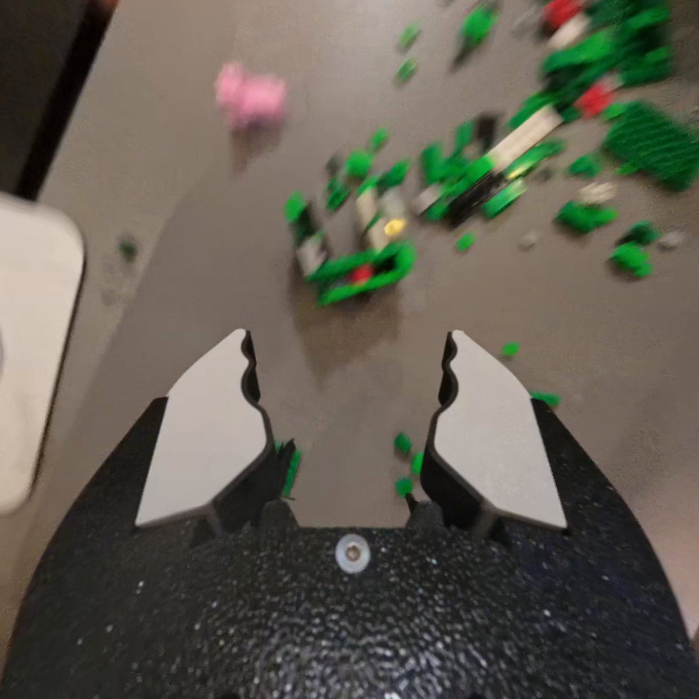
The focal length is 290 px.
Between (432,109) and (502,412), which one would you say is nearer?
(502,412)

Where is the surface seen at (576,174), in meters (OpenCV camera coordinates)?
(0.158, -0.122, 0.204)

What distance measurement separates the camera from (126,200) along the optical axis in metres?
0.219

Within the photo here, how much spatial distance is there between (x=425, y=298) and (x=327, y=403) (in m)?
0.106

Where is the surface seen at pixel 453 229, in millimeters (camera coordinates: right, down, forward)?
(75, -87, 212)

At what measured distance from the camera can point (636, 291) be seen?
0.682 ft

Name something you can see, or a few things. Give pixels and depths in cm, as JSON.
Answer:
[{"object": "hollow green lego box", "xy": [359, 272], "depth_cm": 18.7}, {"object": "pink lego pig", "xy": [249, 96], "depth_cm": 19.7}, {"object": "grey table", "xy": [378, 378], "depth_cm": 21.8}]

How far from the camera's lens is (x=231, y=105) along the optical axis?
0.647 ft

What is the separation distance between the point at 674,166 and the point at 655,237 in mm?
47

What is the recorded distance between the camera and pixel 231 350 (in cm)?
10.6

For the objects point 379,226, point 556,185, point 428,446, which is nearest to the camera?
point 428,446

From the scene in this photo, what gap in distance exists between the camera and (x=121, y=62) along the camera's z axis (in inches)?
8.44

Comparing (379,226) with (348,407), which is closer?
(379,226)

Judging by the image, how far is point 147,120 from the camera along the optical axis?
0.216 metres

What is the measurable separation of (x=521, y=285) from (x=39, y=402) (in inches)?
14.65

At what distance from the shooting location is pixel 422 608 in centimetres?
4.4

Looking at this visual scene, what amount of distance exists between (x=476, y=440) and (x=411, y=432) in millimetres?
150

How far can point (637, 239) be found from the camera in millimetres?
205
